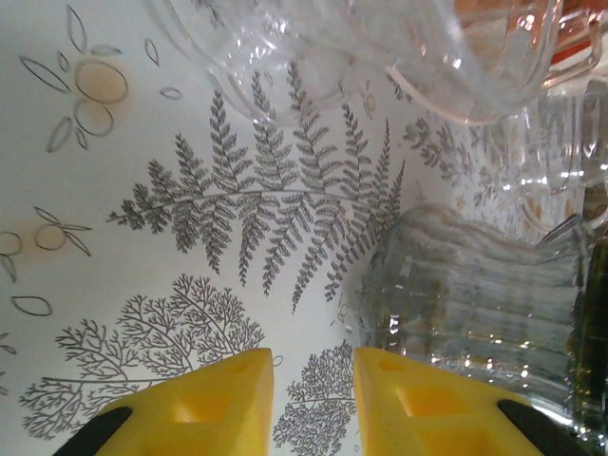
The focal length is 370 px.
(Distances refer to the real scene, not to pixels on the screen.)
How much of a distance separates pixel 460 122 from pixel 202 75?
20.4 cm

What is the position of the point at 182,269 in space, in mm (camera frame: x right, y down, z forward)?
(-41, 13, 121)

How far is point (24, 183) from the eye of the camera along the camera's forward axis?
0.293ft

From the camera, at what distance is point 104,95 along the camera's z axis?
100mm

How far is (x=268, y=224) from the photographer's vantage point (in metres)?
0.145

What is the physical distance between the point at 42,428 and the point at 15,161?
0.069m

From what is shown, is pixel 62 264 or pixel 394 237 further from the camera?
pixel 394 237

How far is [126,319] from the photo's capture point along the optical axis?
0.110 metres

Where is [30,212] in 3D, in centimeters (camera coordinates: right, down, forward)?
(-6.8, -0.4, 9.1)

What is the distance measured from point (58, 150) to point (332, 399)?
15.8 centimetres

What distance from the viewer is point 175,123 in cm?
11.5

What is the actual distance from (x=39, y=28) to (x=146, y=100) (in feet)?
0.093

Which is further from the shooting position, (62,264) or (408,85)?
(408,85)

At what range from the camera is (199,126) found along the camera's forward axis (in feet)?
0.397

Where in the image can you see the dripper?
[475, 294]

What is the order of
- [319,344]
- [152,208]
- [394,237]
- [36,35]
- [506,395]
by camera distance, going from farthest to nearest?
1. [394,237]
2. [319,344]
3. [152,208]
4. [36,35]
5. [506,395]

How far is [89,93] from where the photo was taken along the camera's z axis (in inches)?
3.84

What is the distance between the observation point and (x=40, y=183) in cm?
9.2
